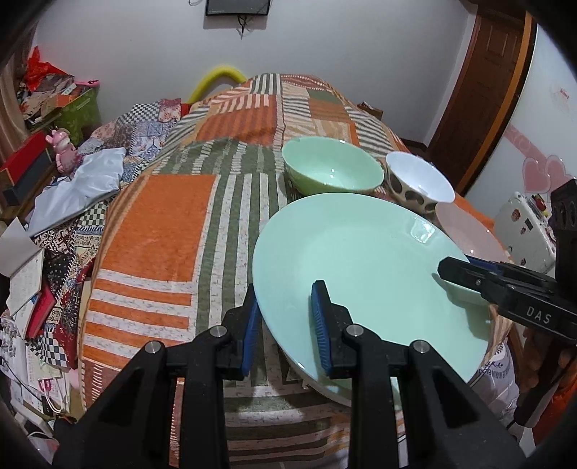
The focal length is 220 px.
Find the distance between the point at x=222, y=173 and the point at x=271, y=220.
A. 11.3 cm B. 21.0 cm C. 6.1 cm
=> B
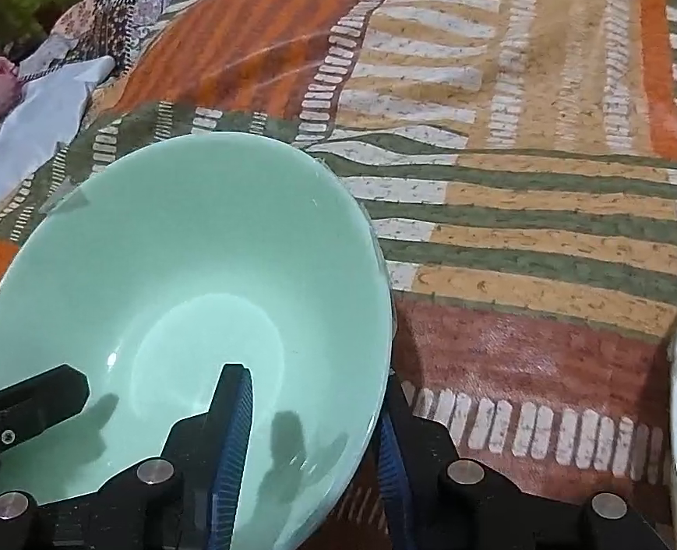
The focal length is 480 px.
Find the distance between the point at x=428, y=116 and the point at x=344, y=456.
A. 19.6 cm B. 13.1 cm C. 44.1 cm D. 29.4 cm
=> A
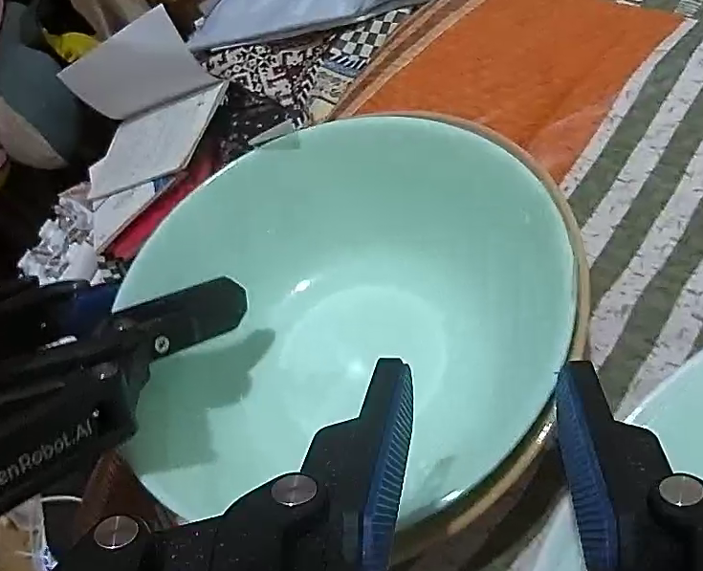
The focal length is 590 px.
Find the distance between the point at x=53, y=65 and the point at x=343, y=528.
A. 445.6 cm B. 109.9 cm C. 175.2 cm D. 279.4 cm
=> B
